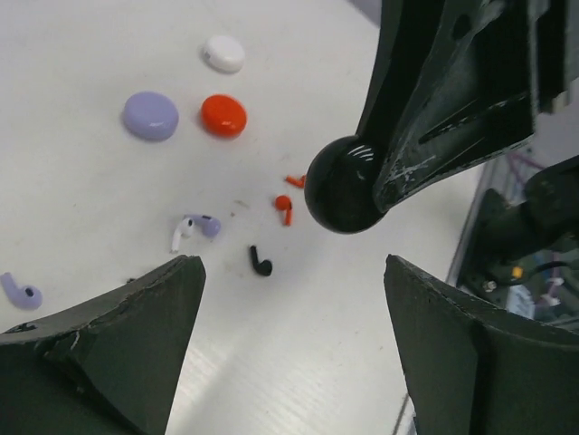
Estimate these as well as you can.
Looking through the camera, the surface at (x=166, y=317) is about 11.4 centimeters away.
Ranking the surface at (x=486, y=27) and the surface at (x=111, y=328) by depth, the farther comes out as the surface at (x=486, y=27).
Relative to the camera, the surface at (x=39, y=188) sits at a depth of 27.7 centimeters.
The camera depth at the surface at (x=514, y=187) is 58.0 centimeters.
